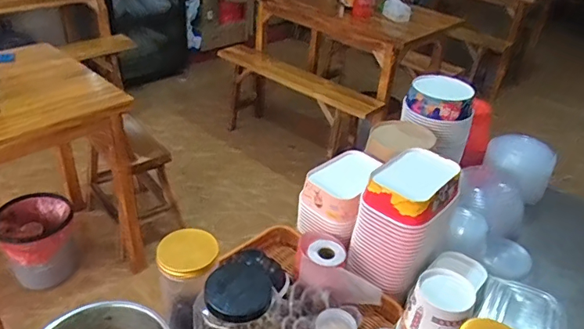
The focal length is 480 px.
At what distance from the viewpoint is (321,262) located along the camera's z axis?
758mm

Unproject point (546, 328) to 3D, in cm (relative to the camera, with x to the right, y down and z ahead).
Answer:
(42.4, 27.3, 79.4)

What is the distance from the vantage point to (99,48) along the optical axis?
2168mm

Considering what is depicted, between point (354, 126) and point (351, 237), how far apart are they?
123.0 centimetres

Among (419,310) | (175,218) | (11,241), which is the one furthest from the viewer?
(175,218)

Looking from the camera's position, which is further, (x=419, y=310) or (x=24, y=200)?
(x=24, y=200)

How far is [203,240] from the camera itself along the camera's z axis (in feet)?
2.137

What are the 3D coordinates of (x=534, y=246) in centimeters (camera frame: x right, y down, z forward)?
(47.4, 16.0, 93.4)

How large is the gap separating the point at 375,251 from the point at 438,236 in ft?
0.563

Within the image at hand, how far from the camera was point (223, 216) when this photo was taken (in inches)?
79.49

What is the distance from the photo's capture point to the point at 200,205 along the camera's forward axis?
2.020 meters

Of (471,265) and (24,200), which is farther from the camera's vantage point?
(24,200)

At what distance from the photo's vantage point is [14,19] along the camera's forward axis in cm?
239.5

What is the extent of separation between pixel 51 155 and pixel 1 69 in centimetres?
86.5

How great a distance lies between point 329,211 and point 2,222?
4.162 ft

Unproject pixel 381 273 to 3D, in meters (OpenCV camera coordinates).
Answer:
(0.146, 0.178, 0.778)

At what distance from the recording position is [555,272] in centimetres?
86.9

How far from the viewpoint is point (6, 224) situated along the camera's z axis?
5.129 ft

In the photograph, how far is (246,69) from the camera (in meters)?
2.130

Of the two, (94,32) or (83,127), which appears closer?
(83,127)

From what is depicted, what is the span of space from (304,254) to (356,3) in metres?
1.450

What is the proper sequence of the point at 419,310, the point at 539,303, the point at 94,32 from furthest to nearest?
the point at 94,32
the point at 539,303
the point at 419,310

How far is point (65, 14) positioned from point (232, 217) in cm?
147.4
